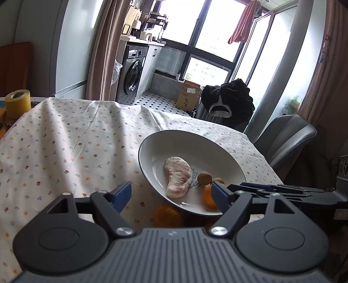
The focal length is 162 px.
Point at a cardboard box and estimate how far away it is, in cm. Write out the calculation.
Position in the image: (188, 95)
Edges: (184, 111), (194, 82)
Size in the image = √((194 - 184)² + (111 - 82)²) = 31 px
Actual size ≈ 48.0 cm
Distance from the camera = focal length × actual size / size in the image = 162 × 48.0 / 31 = 250.8 cm
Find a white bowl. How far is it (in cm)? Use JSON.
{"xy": [150, 139], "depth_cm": 30.0}
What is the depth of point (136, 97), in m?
2.264
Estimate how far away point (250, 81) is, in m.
1.711
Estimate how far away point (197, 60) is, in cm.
253.1
